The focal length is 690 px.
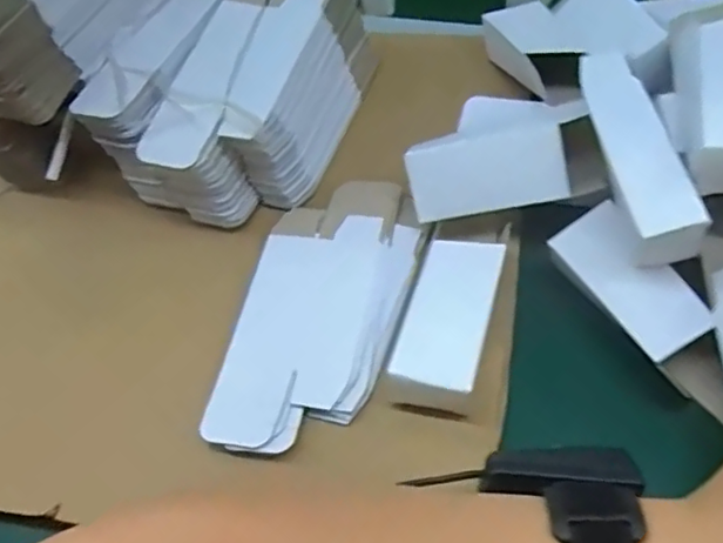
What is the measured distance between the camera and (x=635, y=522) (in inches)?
10.02

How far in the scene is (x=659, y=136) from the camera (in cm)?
34.9

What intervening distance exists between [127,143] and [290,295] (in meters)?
0.14

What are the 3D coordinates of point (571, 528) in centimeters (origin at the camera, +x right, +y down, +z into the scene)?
(7.9, 9.6, 25.7)

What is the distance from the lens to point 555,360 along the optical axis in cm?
38.9

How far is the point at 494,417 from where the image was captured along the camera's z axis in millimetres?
363

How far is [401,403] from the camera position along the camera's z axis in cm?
37.1

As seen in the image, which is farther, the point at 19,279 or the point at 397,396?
the point at 19,279

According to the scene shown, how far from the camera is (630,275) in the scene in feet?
1.22

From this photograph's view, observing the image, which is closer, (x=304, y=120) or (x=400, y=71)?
(x=304, y=120)

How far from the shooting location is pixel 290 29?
0.44 meters

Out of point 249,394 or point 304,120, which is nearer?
point 249,394

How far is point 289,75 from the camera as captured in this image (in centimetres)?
42.0

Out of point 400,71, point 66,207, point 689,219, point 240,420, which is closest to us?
point 689,219

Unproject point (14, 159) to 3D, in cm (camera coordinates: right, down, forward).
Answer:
(-23.3, -7.5, 47.3)

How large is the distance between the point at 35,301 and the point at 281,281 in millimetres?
215

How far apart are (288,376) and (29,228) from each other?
22.0 centimetres

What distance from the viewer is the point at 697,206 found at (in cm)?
33.2

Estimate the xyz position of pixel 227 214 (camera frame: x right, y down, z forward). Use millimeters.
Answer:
(-84, -36, 437)

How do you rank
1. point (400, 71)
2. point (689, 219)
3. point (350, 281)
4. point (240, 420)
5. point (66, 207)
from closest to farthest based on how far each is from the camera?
point (689, 219)
point (240, 420)
point (350, 281)
point (66, 207)
point (400, 71)

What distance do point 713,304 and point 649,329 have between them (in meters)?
0.04

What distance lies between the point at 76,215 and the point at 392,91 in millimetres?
254
